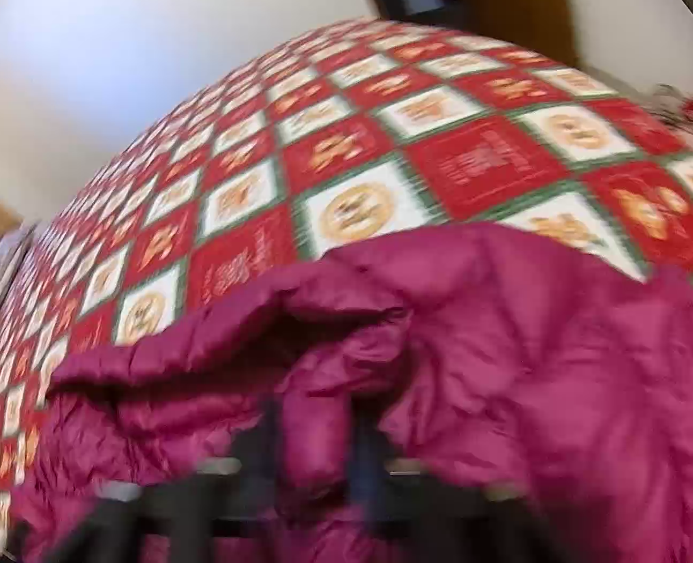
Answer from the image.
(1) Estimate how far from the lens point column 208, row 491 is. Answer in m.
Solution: Estimated at 0.060 meters.
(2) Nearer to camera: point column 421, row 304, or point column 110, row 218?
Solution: Point column 421, row 304, it seems.
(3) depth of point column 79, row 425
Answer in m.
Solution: Estimated at 0.140 meters.
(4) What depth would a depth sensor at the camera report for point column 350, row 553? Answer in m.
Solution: Somewhere near 0.084 meters.
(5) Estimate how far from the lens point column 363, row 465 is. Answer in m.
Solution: Looks like 0.080 meters.
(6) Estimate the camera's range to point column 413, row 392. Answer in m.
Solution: I'd say 0.113 meters.
